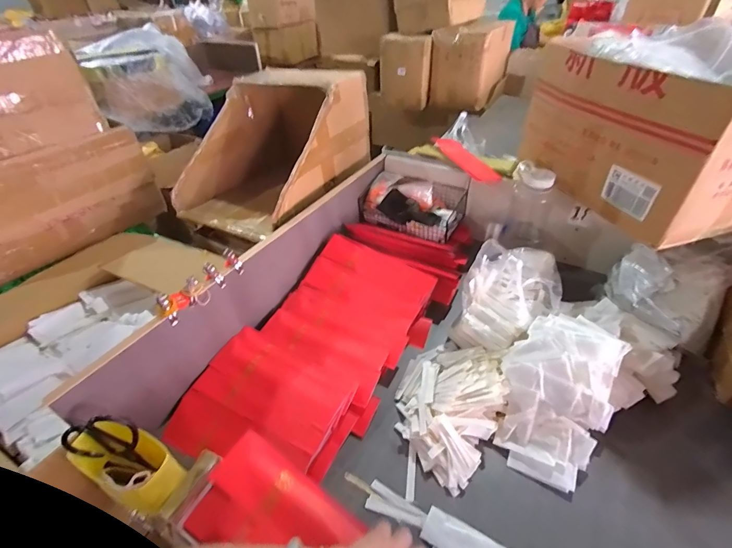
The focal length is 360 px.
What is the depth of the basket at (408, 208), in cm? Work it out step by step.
Opposite edges: (363, 196), (461, 219)
Actual size ≈ 28.7 cm
Size in pixels = sqrt((461 - 363)^2 + (219 - 196)^2) = 101 px
Depth = focal length * actual size / size in pixels = 360 * 28.7 / 101 = 102.3 cm
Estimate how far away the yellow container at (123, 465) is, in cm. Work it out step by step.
Opposite edges: (67, 429), (163, 508)
Actual size ≈ 18.0 cm
Size in pixels = sqrt((163 - 67)^2 + (508 - 429)^2) = 124 px
Depth = focal length * actual size / size in pixels = 360 * 18.0 / 124 = 52.3 cm
